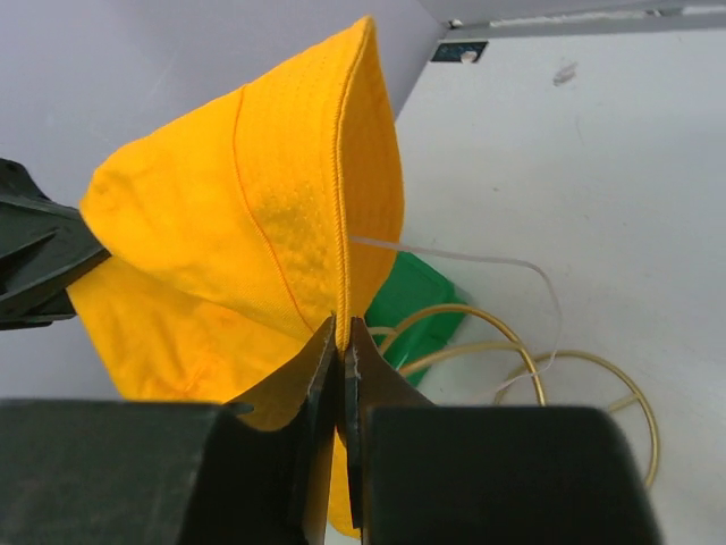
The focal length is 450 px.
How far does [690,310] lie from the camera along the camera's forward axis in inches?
13.77

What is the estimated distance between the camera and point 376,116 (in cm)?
14.8

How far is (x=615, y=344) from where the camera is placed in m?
0.382

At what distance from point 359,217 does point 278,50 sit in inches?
23.07

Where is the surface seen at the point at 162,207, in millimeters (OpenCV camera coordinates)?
(-83, -30, 182)

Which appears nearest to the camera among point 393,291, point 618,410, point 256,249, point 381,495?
point 381,495

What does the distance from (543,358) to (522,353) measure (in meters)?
0.020

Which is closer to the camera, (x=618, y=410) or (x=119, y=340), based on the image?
(x=119, y=340)

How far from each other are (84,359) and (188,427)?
772 mm

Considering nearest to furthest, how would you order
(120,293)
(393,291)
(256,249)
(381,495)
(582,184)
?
(381,495), (256,249), (120,293), (582,184), (393,291)

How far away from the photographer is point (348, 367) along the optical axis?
0.329ft

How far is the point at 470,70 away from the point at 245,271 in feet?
1.943

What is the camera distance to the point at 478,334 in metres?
0.487

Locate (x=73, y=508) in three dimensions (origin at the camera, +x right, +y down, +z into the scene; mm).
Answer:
(-19, 15, 29)

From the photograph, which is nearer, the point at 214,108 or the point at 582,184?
the point at 214,108

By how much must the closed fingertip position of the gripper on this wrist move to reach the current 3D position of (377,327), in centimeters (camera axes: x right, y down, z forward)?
(2.5, 4.8, 45.0)

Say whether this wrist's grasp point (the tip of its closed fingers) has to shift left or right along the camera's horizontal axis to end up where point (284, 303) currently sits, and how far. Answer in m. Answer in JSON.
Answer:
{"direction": "left", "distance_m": 0.023}

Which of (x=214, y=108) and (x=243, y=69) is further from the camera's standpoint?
(x=243, y=69)

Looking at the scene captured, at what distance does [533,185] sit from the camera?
1.625 feet

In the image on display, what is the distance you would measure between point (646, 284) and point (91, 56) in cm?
65.6

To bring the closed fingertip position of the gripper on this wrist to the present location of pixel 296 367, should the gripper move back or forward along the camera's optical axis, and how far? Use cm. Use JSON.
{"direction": "back", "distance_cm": 5.1}

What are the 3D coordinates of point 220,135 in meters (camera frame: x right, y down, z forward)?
(-0.054, -0.054, 0.167)

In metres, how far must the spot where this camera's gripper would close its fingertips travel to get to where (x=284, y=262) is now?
0.034

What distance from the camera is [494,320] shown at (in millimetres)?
472

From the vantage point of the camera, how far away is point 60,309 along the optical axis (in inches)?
9.90

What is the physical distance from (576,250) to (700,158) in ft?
0.408

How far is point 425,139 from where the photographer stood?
66.1 cm
